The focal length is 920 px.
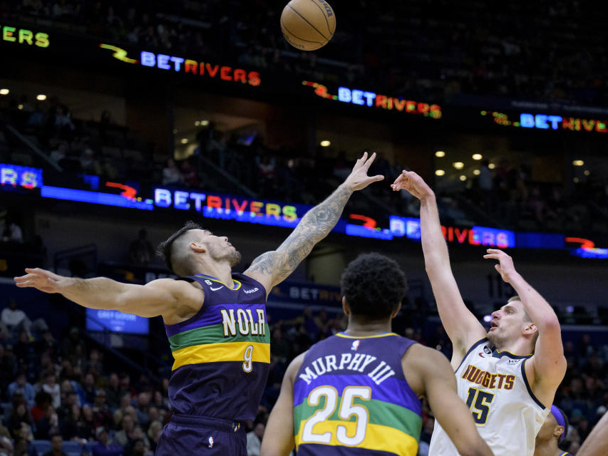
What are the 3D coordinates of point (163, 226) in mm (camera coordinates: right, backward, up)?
(-3757, -24638, 29)

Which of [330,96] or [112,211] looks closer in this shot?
[112,211]

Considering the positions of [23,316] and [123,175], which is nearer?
[23,316]

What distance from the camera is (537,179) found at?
33377 millimetres

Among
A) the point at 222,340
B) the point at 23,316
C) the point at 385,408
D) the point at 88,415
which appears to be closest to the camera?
the point at 385,408

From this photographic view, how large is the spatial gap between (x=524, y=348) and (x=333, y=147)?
25311 mm

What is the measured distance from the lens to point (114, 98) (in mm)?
26222

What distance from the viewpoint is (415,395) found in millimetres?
3805

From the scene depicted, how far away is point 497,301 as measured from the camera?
87.7ft

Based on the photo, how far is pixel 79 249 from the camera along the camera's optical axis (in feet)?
71.9

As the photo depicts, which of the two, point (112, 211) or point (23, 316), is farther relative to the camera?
point (112, 211)

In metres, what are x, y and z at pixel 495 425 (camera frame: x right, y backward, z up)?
(1.12, -5.36, -1.15)

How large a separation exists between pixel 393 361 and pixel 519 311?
7.21 ft

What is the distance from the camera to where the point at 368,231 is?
25.0 metres

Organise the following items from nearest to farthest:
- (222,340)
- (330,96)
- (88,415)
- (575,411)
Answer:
(222,340)
(88,415)
(575,411)
(330,96)

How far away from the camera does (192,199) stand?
72.6 feet

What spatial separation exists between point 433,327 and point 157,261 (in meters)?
7.59

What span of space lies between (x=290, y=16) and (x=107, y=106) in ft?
54.7

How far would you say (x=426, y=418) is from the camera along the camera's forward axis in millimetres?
17617

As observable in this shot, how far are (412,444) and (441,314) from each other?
90.1 inches

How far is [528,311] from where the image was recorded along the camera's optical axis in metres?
5.19

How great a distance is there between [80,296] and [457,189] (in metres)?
25.3

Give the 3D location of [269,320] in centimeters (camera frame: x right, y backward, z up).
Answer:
(-86, -2307, -231)
